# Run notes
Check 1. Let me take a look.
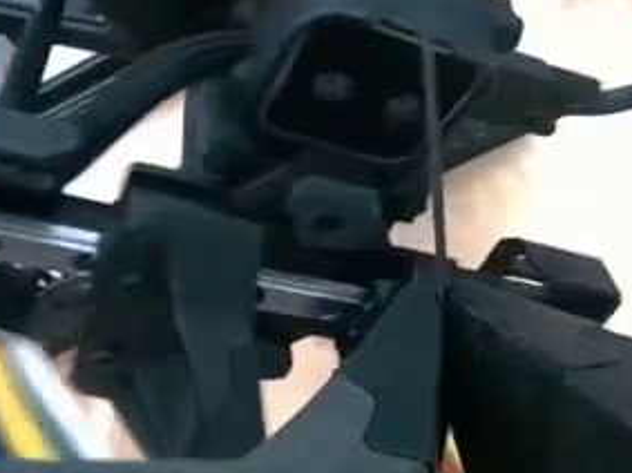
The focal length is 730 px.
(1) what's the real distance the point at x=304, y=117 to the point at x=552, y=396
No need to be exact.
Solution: My estimate is 11 cm.
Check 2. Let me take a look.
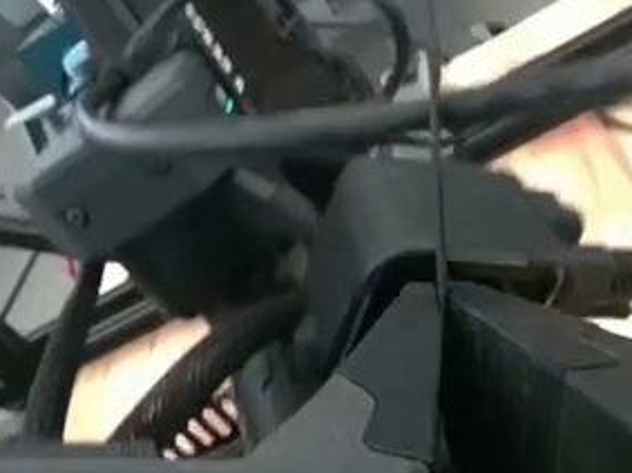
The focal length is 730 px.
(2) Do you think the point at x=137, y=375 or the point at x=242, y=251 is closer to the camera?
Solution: The point at x=242, y=251, by the look of it.
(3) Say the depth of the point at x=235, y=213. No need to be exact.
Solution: 21 cm or so.
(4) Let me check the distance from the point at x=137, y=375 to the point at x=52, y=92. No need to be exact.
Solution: Around 232 cm.
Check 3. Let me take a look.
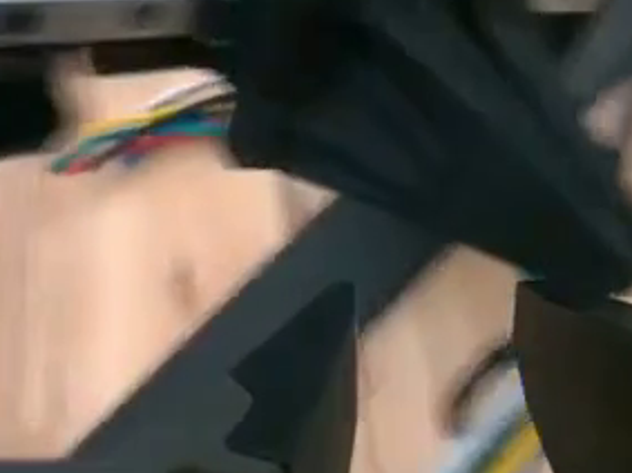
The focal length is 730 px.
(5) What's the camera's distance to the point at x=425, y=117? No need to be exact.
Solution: Close to 13 cm.
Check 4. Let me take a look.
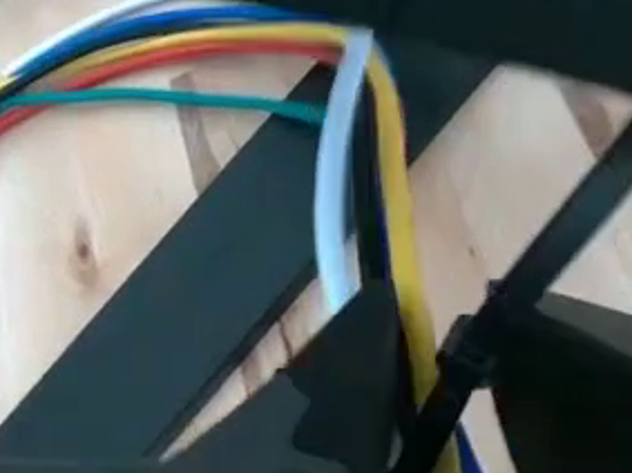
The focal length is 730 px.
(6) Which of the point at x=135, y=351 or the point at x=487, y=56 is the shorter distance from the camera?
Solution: The point at x=487, y=56 is nearer.
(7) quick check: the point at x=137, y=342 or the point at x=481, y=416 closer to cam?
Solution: It's the point at x=481, y=416.
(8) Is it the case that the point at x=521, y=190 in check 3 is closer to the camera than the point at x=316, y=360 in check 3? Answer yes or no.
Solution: no
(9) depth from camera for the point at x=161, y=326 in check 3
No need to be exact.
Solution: About 32 cm from the camera.
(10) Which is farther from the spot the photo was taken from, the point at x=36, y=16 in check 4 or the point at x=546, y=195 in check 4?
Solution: It's the point at x=36, y=16 in check 4.
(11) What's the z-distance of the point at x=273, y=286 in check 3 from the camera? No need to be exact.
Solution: Maybe 30 cm.
